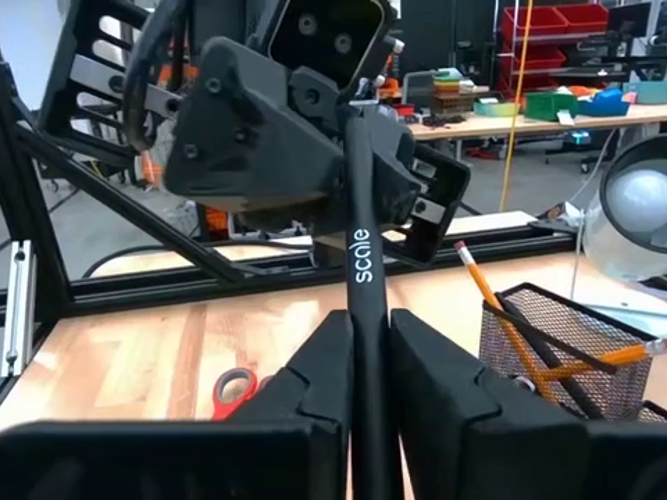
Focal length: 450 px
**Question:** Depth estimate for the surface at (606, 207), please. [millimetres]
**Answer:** 399 mm

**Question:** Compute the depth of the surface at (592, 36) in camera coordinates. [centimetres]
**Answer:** 388.3 cm

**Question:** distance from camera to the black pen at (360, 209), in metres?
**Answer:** 0.121 m

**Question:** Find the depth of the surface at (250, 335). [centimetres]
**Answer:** 49.5 cm

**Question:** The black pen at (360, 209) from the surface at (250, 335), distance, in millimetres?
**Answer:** 401 mm

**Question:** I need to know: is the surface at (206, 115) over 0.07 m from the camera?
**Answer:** Yes

